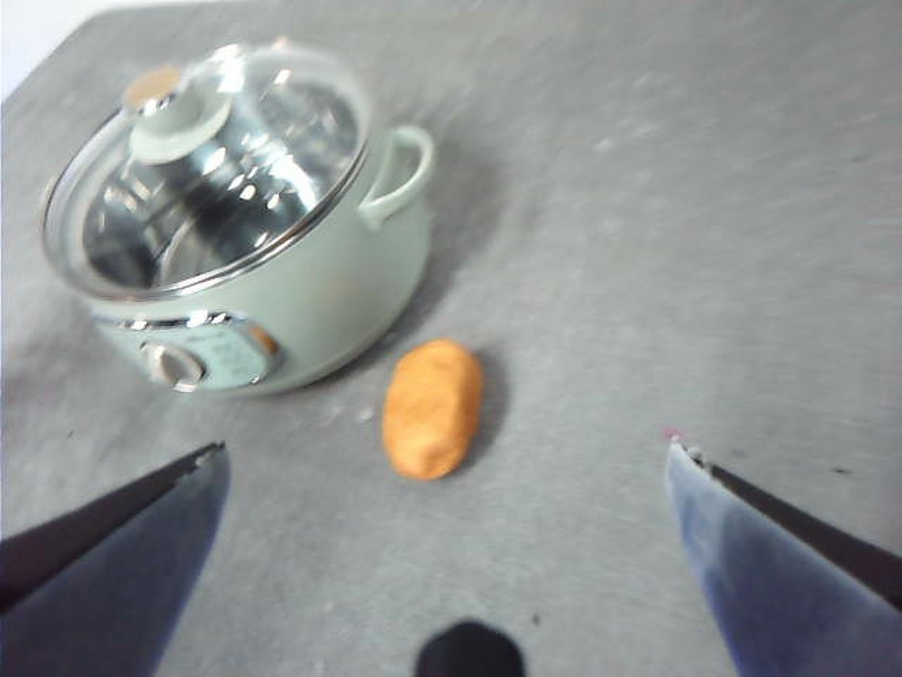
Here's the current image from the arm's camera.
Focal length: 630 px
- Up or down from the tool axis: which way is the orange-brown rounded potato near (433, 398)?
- Down
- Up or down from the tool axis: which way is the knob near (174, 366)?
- Down
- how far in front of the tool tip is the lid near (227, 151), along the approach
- Around 15.3 in
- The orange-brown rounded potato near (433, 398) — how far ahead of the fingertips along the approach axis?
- Around 8.8 in
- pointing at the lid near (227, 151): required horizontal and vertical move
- Left: 7.0 in; up: 1.1 in
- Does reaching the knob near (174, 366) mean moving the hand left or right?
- Left
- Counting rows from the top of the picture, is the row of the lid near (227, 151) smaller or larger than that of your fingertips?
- Smaller
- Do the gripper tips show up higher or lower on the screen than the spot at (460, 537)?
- Higher
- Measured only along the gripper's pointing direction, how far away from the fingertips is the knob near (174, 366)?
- Around 10.0 in
